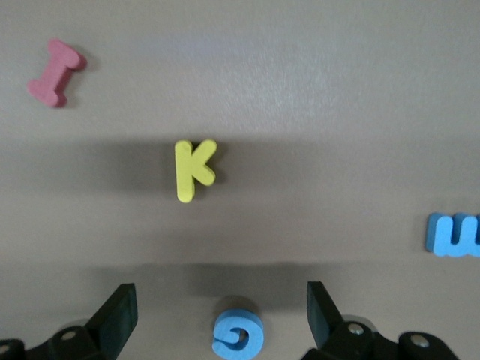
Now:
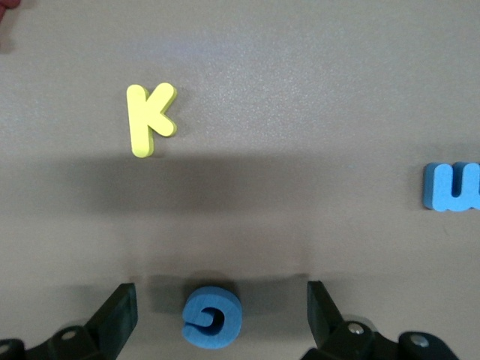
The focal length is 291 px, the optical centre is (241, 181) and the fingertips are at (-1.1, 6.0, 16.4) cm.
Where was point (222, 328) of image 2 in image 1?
[247, 344]
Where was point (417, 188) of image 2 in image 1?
[420, 234]
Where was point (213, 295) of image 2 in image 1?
[240, 317]
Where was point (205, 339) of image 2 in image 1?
[232, 353]
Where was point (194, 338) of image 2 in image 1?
[222, 352]
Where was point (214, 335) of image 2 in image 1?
[240, 350]
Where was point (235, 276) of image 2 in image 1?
[258, 301]
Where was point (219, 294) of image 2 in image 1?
[245, 316]
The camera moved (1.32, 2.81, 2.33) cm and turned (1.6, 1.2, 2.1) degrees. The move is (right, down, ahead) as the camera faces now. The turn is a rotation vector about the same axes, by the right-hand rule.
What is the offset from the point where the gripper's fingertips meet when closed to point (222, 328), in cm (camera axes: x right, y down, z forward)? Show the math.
In image 1: (247, 344)
Lens distortion: small
With the camera's turn undone = (247, 344) rotated by (-1.6, -1.2, -2.1) degrees = (247, 355)
Shift in y = 355 - 328 = 27 px
Pixels from centre = 355 - 181 = 174 px
Depth = (focal length × move down - pixels from centre × move ahead) / shift = (291 × 2.81 - 174 × 2.33) / 27 = (817.71 - 405.42) / 27 = 412.29 / 27 = 15.3 cm
Right of the camera = (x - centre x) × depth / focal length = (222 - 241) × 15.3 / 291 = -1.0 cm
Down from the camera = (y - centre y) × depth / focal length = (328 - 181) × 15.3 / 291 = 7.7 cm
Offset = (right, down, depth) - fingertips = (-1.0, 7.7, 15.3) - (-1.1, 6.0, 16.4) = (0.1, 1.7, -1.1) cm
If I closed now, would that point be between the fingertips? maybe
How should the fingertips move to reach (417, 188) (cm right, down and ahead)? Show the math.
In image 1: (420, 234)
Lens distortion: small
With the camera's turn undone = (420, 234) rotated by (-1.6, -1.2, -2.1) degrees = (415, 235)
Shift in y = 235 - 188 = 47 px
Pixels from centre = 235 - 181 = 54 px
Depth = (focal length × move down - pixels from centre × move ahead) / shift = (291 × 2.81 - 54 × 2.33) / 47 = (817.71 - 125.82) / 47 = 691.89 / 47 = 14.7 cm
Right of the camera = (x - centre x) × depth / focal length = (417 - 241) × 14.7 / 291 = 8.9 cm
Down from the camera = (y - centre y) × depth / focal length = (188 - 181) × 14.7 / 291 = 0.4 cm
Offset = (right, down, depth) - fingertips = (8.9, 0.4, 14.7) - (-1.1, 6.0, 16.4) = (10.0, -5.6, -1.7) cm
If I closed now, would that point be between the fingertips? no
